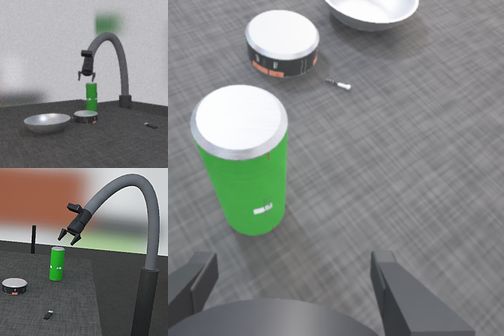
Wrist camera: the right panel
> depth from camera for the bowl at 371,12
Reply in plain English.
The camera depth at the bowl at 371,12 is 46.0 centimetres.
> How far away from the viewer does the can at 244,154 sit? Reply in plain English.
The camera is separated from the can at 244,154 by 16.4 centimetres.
> which one closer to camera, the spot at pixel 461,304 or the spot at pixel 217,126? Reply in plain English.
Of the spot at pixel 217,126 and the spot at pixel 461,304, the one nearer the lens is the spot at pixel 217,126.
